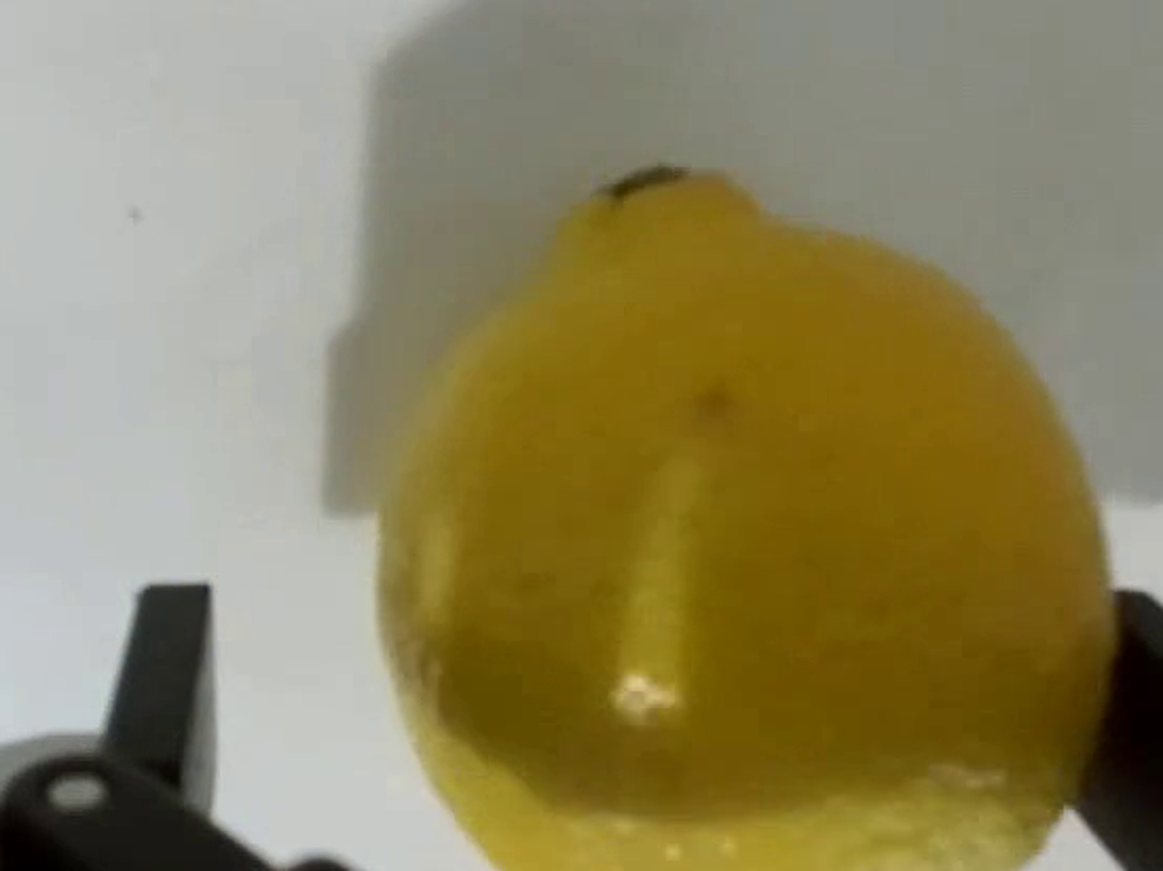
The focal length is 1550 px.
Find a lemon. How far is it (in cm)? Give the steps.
Pixel: (751, 605)
Endpoints: (407, 448), (1089, 742)
Size in pixels = √((1089 - 407)² + (742 - 448)²) = 743 px
Real size ≈ 6.5 cm
Distance from the camera = focal length × real size / size in pixels = 1550 × 6.5 / 743 = 13.6 cm
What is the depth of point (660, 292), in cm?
13.5
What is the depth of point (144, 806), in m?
0.113
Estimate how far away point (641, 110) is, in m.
0.174
